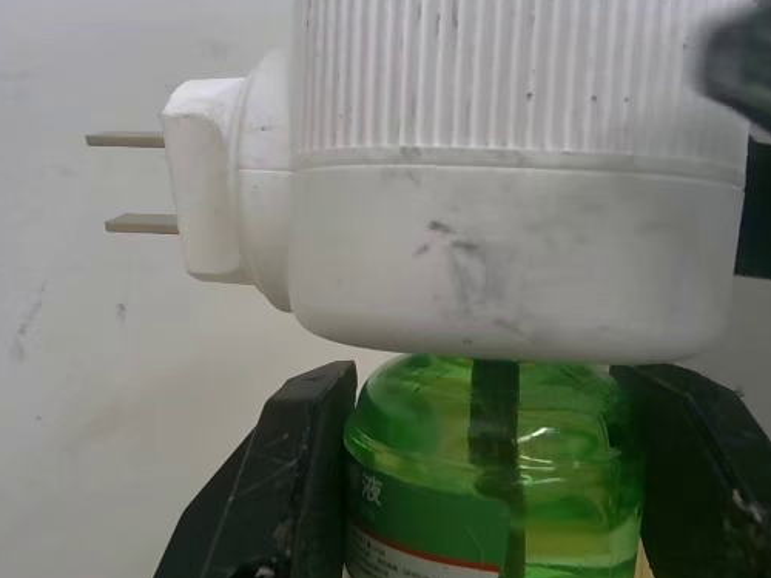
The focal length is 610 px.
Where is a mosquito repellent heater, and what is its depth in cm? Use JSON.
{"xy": [506, 159], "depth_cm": 5.6}
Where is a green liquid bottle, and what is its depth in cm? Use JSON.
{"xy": [483, 521], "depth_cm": 6.8}
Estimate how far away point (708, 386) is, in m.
0.079
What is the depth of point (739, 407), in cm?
7.5
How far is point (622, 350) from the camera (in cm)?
5.9
